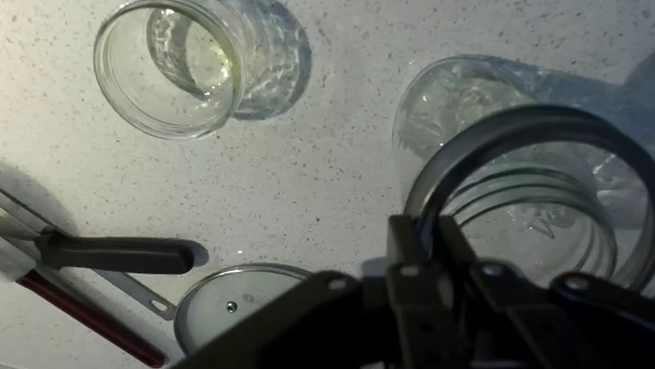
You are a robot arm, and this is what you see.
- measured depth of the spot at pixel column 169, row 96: 36 centimetres
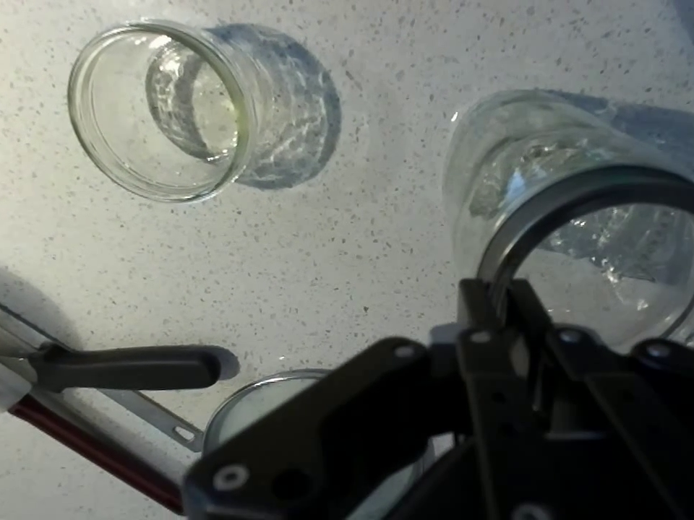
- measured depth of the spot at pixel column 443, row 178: 32 centimetres
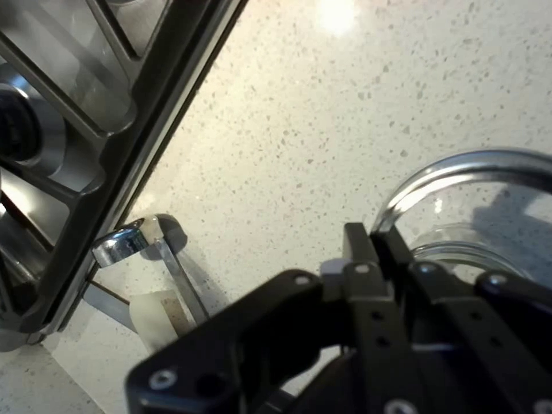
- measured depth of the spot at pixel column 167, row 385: 8 centimetres
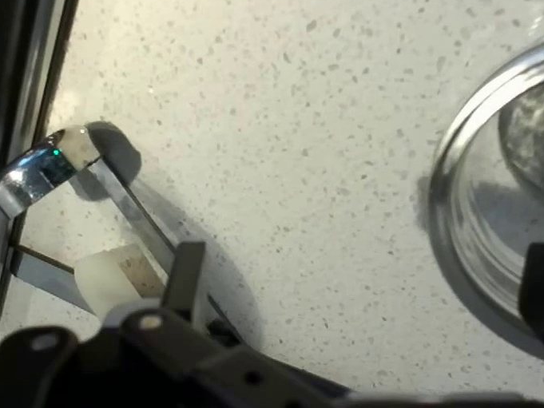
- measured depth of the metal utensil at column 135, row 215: 31 centimetres
